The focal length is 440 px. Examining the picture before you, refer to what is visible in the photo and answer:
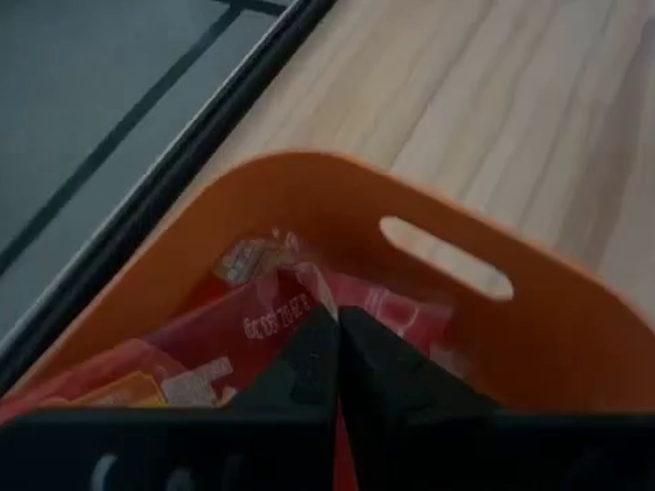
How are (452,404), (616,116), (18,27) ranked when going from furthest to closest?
(18,27) → (616,116) → (452,404)

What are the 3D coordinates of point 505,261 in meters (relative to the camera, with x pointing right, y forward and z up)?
(0.067, 0.171, -0.006)

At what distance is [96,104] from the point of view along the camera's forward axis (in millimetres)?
1675

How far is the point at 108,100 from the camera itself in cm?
168.0

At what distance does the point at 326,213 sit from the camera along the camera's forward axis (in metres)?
0.213

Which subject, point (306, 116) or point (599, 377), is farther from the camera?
point (306, 116)

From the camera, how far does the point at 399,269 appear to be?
0.219 meters

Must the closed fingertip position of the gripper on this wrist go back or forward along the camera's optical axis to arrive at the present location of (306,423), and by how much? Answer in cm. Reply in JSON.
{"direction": "back", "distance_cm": 7.4}

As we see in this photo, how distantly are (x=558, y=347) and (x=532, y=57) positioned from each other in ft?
0.880

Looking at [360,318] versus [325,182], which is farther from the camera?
[325,182]

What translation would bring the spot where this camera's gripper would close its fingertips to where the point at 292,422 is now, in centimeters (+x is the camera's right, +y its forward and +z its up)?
(-0.6, -7.5, 0.6)

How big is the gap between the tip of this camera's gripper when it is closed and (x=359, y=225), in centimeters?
10.6

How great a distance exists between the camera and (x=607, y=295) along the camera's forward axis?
0.148 meters

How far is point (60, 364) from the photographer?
0.524ft

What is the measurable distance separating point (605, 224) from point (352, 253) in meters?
0.168

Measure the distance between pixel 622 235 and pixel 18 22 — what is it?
2.602 metres

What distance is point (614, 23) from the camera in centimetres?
36.3

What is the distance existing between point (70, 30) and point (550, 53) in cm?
221.2

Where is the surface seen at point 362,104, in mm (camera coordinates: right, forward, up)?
(27, 351, 111)

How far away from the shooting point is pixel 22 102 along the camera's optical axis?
1.726 meters

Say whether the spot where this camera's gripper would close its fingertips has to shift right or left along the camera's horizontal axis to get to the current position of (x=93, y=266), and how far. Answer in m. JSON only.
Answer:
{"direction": "left", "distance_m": 0.158}

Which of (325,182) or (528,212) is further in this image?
(528,212)

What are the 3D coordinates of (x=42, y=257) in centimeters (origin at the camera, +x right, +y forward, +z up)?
(-91.8, 136.5, -3.7)

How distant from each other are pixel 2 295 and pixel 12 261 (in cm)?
12.3

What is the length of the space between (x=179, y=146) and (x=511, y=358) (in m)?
0.262

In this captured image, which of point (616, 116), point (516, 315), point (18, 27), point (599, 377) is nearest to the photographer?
point (599, 377)

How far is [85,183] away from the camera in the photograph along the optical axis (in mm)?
1502
